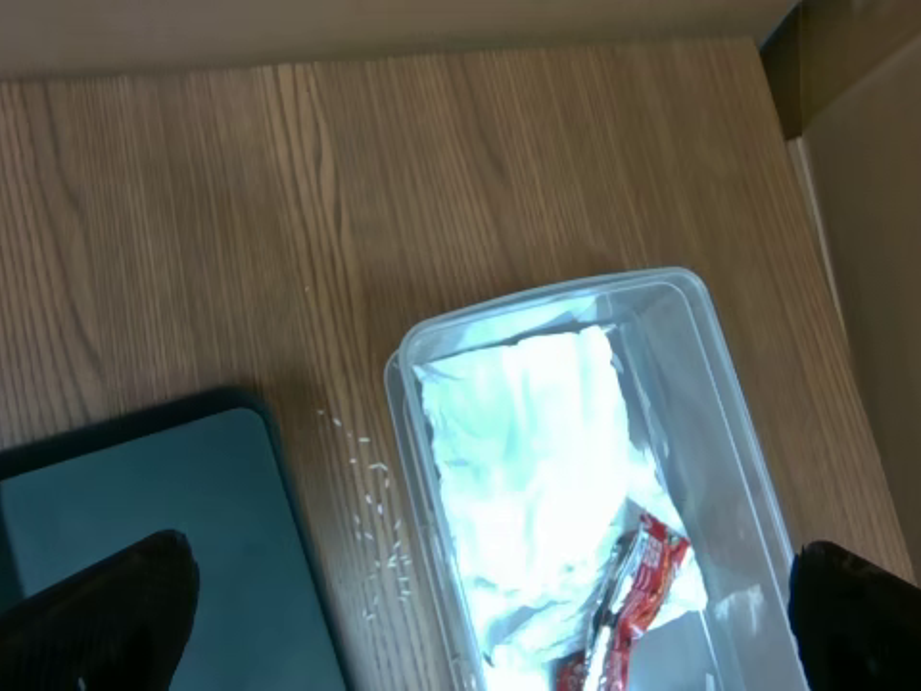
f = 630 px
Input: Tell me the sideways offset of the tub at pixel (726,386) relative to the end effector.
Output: Right by 0.134 m
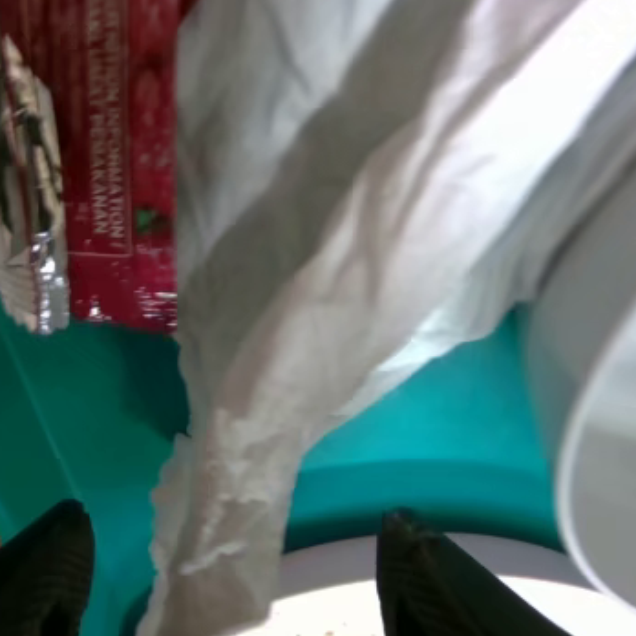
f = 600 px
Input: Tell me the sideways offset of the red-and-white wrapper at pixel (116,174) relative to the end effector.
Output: Left by 0.016 m
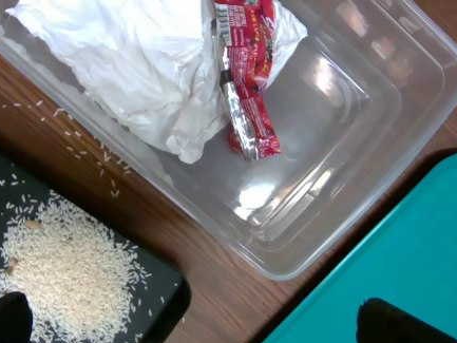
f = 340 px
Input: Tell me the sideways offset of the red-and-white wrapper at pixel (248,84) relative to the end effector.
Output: Right by 0.041 m
